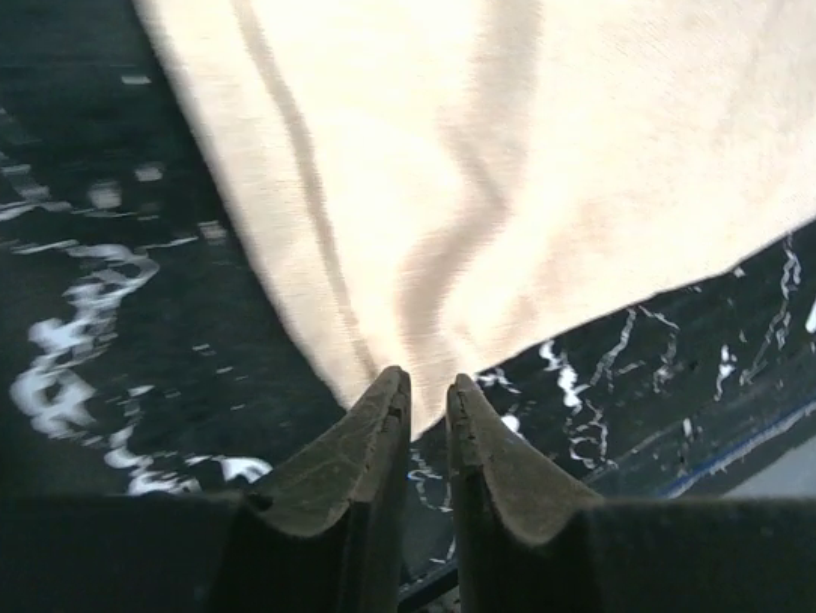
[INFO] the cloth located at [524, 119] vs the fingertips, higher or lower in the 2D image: higher
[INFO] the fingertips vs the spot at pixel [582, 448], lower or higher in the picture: higher
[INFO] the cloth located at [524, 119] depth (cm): 19.4
